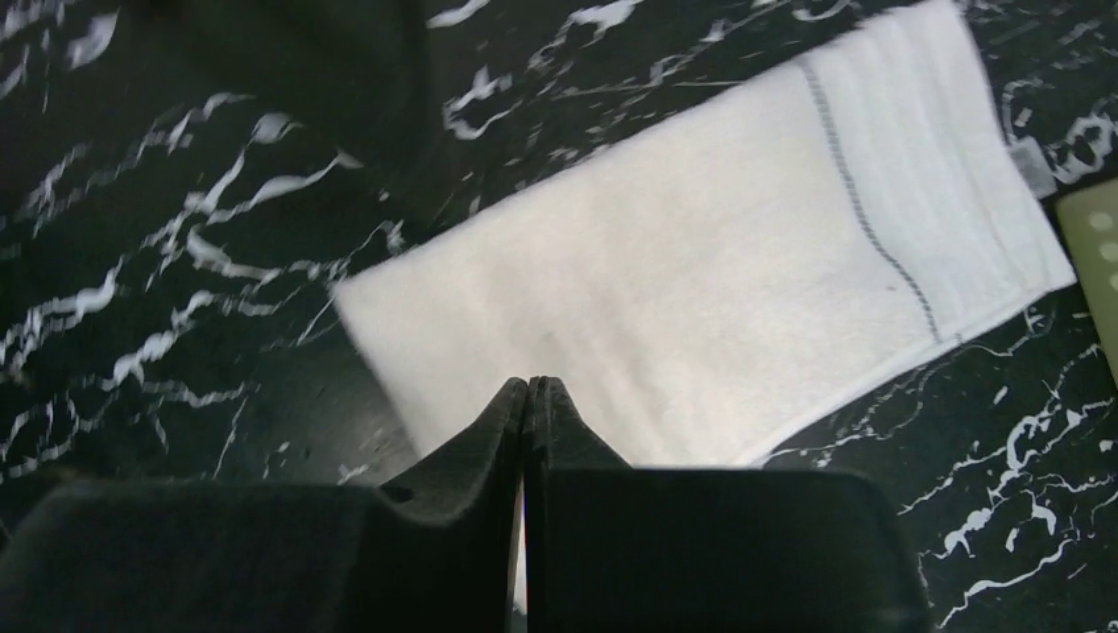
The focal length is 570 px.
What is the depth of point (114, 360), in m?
0.246
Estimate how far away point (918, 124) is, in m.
0.259
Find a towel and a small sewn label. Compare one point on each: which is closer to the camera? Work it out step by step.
Towel: pixel (802, 238), depth ≈ 25.6 cm
Small sewn label: pixel (1026, 152), depth ≈ 28.5 cm
Comparison: 25.6 < 28.5
Closer: towel
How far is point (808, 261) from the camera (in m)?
0.255
